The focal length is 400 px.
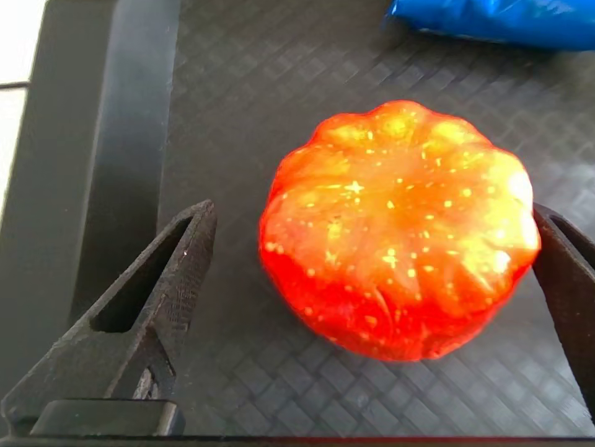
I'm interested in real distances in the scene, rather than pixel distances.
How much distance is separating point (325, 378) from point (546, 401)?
0.270 feet

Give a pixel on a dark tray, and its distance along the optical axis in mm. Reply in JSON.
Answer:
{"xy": [286, 81], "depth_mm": 175}

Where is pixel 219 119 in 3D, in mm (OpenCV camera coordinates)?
(-32, -43, 170)

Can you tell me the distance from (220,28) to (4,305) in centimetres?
13.4

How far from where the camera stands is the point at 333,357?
0.15 m

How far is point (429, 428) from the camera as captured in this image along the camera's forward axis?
13.9 cm

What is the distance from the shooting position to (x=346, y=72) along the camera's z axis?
0.18 meters

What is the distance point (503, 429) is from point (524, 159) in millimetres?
108

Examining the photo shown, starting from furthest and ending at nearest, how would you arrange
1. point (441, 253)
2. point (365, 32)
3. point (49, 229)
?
point (365, 32) → point (49, 229) → point (441, 253)

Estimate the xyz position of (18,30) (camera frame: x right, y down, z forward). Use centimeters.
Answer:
(-12.7, -8.9, 19.8)

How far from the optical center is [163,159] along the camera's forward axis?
166 millimetres

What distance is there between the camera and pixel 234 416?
0.14 m

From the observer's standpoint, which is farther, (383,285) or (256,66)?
(256,66)

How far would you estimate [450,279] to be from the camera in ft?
0.30

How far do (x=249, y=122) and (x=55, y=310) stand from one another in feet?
0.31

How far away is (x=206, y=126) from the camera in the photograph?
17.0cm

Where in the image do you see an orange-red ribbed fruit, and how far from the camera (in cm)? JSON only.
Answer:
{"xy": [400, 230], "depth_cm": 9.8}

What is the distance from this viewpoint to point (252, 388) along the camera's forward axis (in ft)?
0.47

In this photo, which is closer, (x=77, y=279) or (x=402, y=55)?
(x=77, y=279)
